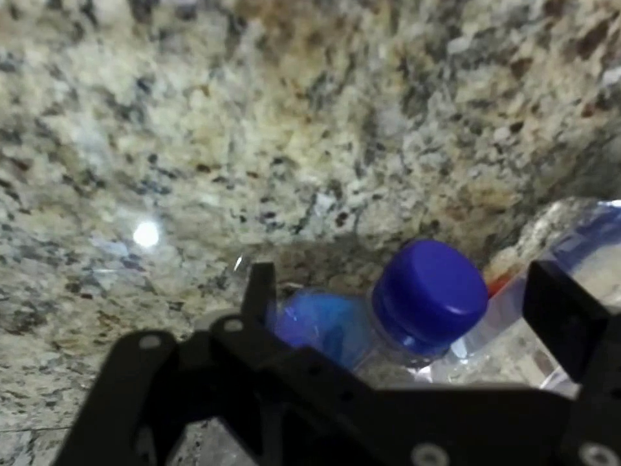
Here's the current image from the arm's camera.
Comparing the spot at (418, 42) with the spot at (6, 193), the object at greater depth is the spot at (6, 193).
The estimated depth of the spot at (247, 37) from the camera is 0.113 m.
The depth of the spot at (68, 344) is 0.207 m.
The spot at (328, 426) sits 0.078 m from the camera.
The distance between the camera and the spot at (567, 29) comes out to 0.119 m.
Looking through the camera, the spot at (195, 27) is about 0.110 m away.
